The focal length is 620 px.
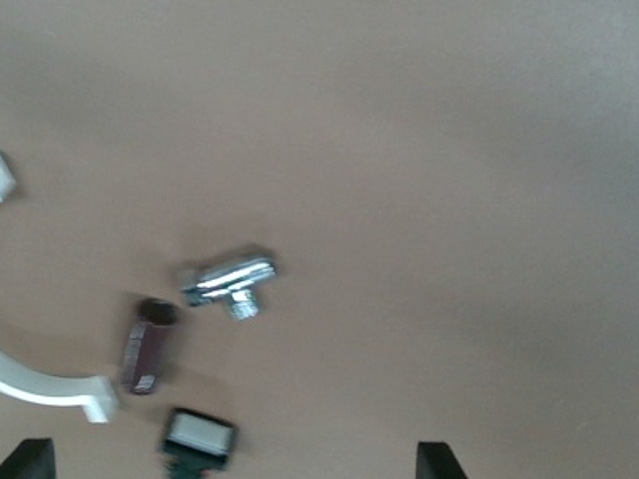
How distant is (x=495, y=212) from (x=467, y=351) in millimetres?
99

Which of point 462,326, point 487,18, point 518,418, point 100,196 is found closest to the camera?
point 487,18

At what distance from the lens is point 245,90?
13.65 inches

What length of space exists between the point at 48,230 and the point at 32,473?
0.284 metres

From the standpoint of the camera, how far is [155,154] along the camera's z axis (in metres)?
0.363

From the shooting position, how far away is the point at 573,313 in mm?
399

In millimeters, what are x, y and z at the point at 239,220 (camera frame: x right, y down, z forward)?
(-50, -12, 379)

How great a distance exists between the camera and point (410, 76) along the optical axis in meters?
0.342

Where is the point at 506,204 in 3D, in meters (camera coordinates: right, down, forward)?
(0.110, -0.020, 0.370)

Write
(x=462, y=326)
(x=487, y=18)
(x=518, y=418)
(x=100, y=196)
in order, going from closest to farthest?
(x=487, y=18), (x=100, y=196), (x=462, y=326), (x=518, y=418)

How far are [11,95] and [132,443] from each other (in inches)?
10.43

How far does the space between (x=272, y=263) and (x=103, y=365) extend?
0.492ft

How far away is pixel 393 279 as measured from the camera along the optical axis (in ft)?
1.287

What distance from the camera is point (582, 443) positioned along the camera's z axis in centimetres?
44.1

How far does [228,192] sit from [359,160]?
8.1 centimetres

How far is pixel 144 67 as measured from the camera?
0.342 m

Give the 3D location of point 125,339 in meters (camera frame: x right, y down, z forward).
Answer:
(-0.135, 0.069, 0.416)

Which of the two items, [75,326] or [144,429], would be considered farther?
[144,429]

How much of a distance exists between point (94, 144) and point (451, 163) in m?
0.212

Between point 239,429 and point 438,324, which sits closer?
point 438,324

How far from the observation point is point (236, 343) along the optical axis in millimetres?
415

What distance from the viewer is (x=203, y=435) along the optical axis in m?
0.425

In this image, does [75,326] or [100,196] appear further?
[75,326]
